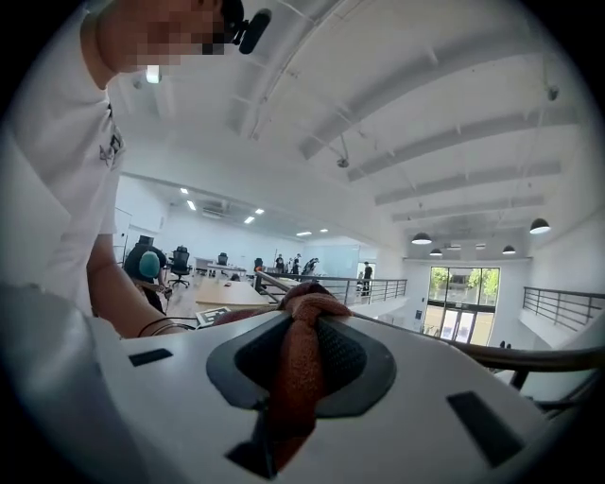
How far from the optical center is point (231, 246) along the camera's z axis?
6.39 metres

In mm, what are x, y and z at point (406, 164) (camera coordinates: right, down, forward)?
(2435, -1847, 2689)

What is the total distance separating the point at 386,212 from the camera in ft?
16.14

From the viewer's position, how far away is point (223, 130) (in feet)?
6.78

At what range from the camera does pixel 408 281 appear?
6082 millimetres

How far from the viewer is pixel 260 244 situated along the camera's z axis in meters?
6.79

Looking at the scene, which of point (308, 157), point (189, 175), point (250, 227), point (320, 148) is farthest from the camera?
point (250, 227)

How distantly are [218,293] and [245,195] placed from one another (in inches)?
66.87

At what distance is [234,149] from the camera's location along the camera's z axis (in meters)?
2.24

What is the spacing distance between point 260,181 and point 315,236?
4.32 m

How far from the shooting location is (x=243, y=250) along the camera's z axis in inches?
260.29

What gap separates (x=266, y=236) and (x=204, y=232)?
2930 millimetres

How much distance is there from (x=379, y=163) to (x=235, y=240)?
6.42m

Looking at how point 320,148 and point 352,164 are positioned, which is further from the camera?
point 352,164

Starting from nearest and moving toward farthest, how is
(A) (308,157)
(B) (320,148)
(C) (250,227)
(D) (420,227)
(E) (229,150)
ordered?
1. (E) (229,150)
2. (B) (320,148)
3. (A) (308,157)
4. (D) (420,227)
5. (C) (250,227)

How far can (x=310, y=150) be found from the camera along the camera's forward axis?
9.238ft

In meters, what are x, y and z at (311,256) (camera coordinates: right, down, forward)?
(0.410, 0.674, 6.616)

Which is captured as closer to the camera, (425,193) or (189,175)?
(189,175)

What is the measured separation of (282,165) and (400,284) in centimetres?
700.2

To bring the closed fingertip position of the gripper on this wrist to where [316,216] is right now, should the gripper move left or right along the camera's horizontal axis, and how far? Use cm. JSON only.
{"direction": "right", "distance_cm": 32.2}

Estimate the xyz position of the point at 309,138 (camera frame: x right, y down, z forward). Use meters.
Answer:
(0.143, -2.155, 2.584)

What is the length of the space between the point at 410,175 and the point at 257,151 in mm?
3743

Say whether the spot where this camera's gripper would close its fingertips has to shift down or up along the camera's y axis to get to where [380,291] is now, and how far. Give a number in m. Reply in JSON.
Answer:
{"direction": "down", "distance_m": 1.916}

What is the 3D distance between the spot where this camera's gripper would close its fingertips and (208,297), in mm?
1719

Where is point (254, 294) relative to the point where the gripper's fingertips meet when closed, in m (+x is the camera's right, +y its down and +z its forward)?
(-0.672, 0.689, 1.799)

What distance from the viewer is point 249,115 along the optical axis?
69.41 inches

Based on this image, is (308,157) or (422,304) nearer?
(308,157)
